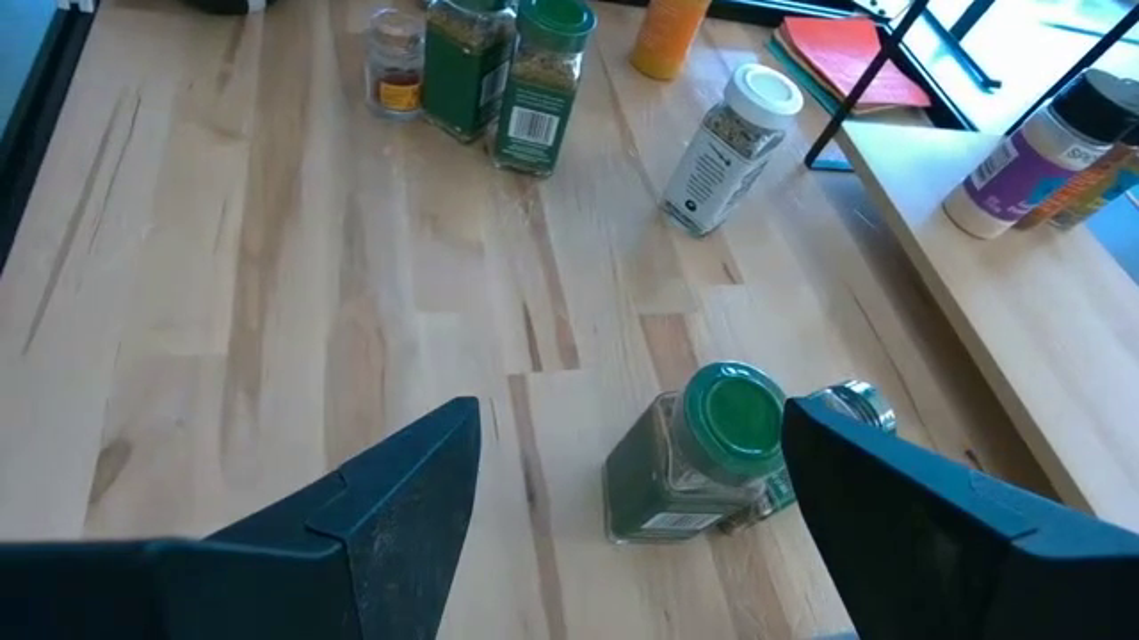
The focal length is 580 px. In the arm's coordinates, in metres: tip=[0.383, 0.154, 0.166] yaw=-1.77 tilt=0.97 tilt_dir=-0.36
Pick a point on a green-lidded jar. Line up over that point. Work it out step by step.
Green-lidded jar: at (689, 463)
Going straight down, the gripper lands at: (508, 587)
Error right in the image ≈ 0.051 m
Error up in the image ≈ 0.028 m
Image right, in the arm's axes = (cos(yaw), sin(yaw)) = (cos(-1.77), sin(-1.77)) = (-0.198, -0.980)
Image up, in the arm's axes = (-sin(yaw), cos(yaw)) = (0.980, -0.198)
Move = error right * image right + error up * image up = 0.051 * (-0.198, -0.980) + 0.028 * (0.980, -0.198) = (0.017, -0.056) m
Goal = tip + move = (0.383, 0.154) + (0.017, -0.056) = (0.400, 0.098) m
Length of the move = sqrt(0.017^2 + (-0.056)^2) = 0.059 m
Lined up before moving (within 0.02 m)? 0.059 >= 0.02, so no
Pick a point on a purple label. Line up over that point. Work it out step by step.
Purple label: at (1015, 180)
Going straight down, the gripper lands at: (508, 587)
Error right in the image ≈ 0.316 m
Error up in the image ≈ 0.254 m
Image right, in the arm's axes = (cos(yaw), sin(yaw)) = (cos(-1.77), sin(-1.77)) = (-0.198, -0.980)
Image up, in the arm's axes = (-sin(yaw), cos(yaw)) = (0.980, -0.198)
Move = error right * image right + error up * image up = 0.316 * (-0.198, -0.980) + 0.254 * (0.980, -0.198) = (0.186, -0.360) m
Goal = tip + move = (0.383, 0.154) + (0.186, -0.360) = (0.569, -0.206) m
Length of the move = sqrt(0.186^2 + (-0.360)^2) = 0.405 m
Lined up before moving (within 0.02 m)? 0.405 >= 0.02, so no
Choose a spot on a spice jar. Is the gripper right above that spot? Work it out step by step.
Spice jar: at (741, 134)
Going straight down, the gripper lands at: (508, 587)
Error right in the image ≈ 0.111 m
Error up in the image ≈ 0.241 m
Image right, in the arm's axes = (cos(yaw), sin(yaw)) = (cos(-1.77), sin(-1.77)) = (-0.198, -0.980)
Image up, in the arm's axes = (-sin(yaw), cos(yaw)) = (0.980, -0.198)
Move = error right * image right + error up * image up = 0.111 * (-0.198, -0.980) + 0.241 * (0.980, -0.198) = (0.214, -0.156) m
Goal = tip + move = (0.383, 0.154) + (0.214, -0.156) = (0.597, -0.002) m
Length of the move = sqrt(0.214^2 + (-0.156)^2) = 0.265 m
Lined up (within 0.02 m)? 0.265 >= 0.02, so no
